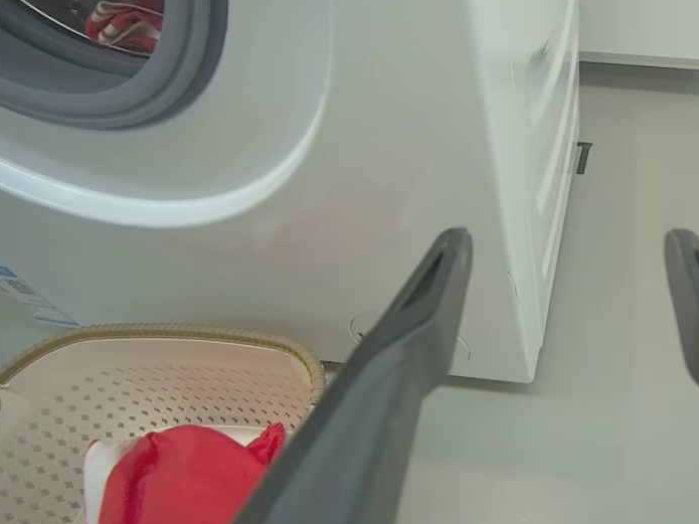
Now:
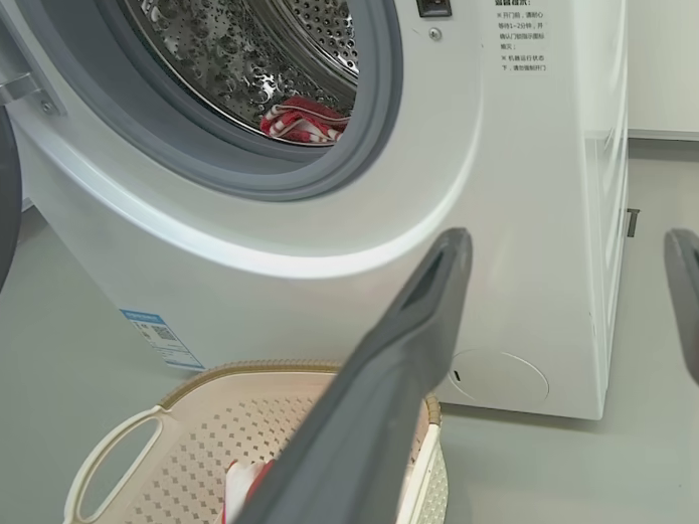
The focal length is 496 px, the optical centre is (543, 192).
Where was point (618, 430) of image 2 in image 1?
[552, 391]
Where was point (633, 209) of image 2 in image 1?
[584, 143]
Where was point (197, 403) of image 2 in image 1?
[45, 374]
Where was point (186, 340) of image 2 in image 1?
[48, 295]
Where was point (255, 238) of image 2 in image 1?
[93, 176]
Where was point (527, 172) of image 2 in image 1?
[408, 90]
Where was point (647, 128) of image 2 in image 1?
[604, 51]
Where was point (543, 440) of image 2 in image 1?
[467, 403]
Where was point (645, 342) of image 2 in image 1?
[588, 292]
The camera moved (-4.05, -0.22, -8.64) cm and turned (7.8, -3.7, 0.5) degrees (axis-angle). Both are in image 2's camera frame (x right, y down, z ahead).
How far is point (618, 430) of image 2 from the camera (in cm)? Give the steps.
In image 1: (552, 391)
Lens distortion: small
Without the rotation = (552, 391) rotated by (-7.8, 3.7, -0.5) degrees = (588, 475)
Shift in y = 475 - 430 = 45 px
Pixels from centre = 475 - 192 = 283 px
Depth = (focal length · move down - pixels from centre · move ahead) / shift = (496 · (-0.22) - 283 · (-8.64)) / 45 = (-109.12 - (-2445.12)) / 45 = 2336 / 45 = 51.9 cm
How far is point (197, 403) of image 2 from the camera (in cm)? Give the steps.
In image 1: (45, 374)
Lens distortion: too large to triangulate
Depth by eye ≈ 46.1 cm
